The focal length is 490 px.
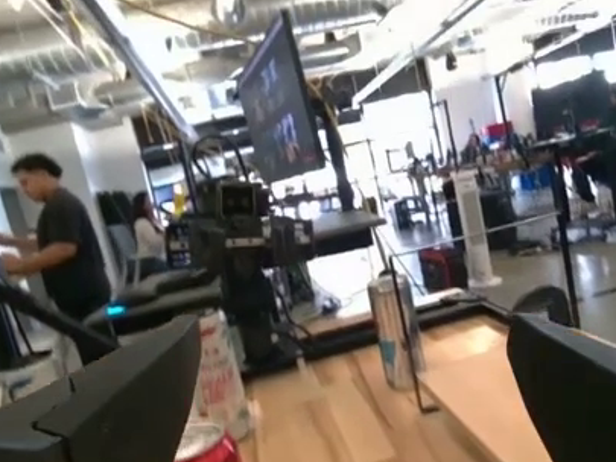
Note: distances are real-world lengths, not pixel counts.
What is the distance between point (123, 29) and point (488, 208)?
3.631 metres

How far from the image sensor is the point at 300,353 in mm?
756

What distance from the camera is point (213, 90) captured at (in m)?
5.007

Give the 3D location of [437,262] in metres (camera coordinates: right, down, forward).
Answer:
(0.997, 0.243, 3.796)

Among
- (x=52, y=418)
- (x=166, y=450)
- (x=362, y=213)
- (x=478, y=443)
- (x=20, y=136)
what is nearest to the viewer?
(x=52, y=418)

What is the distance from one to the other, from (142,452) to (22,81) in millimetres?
5389

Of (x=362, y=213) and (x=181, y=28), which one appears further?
(x=181, y=28)

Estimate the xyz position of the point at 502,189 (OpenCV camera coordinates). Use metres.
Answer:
(1.943, -0.414, 4.916)

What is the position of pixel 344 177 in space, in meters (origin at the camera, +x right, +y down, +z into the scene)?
(0.122, -0.179, 1.660)

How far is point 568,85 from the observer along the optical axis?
4.531 m

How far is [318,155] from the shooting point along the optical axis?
1.143m

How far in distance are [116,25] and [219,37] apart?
886 mm

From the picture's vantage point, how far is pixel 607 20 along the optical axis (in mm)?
4716

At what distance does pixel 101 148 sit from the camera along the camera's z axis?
4.948 metres

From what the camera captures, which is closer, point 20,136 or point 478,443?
point 478,443

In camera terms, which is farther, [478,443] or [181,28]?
[181,28]

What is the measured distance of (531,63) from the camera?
4858mm

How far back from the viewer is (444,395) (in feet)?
1.547

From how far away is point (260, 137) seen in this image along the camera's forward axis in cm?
156.4

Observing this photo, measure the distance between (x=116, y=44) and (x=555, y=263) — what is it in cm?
394.3

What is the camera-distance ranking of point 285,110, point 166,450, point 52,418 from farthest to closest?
point 285,110
point 166,450
point 52,418

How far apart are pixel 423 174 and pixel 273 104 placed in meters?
3.838

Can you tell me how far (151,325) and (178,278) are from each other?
7.27 inches
